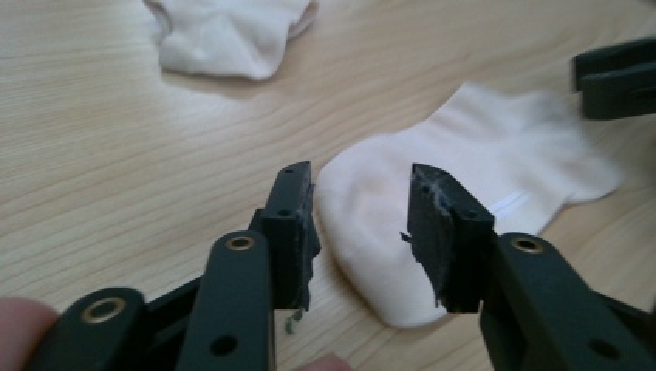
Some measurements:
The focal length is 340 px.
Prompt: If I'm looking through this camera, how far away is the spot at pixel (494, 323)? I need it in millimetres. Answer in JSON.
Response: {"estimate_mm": 70}

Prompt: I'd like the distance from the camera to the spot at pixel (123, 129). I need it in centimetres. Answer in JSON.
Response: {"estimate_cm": 15.7}

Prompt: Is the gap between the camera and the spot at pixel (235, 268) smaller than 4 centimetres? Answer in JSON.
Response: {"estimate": false}

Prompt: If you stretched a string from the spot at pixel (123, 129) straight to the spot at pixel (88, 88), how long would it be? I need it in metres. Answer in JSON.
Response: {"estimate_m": 0.036}

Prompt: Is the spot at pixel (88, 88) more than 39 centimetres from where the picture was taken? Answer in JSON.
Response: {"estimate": false}

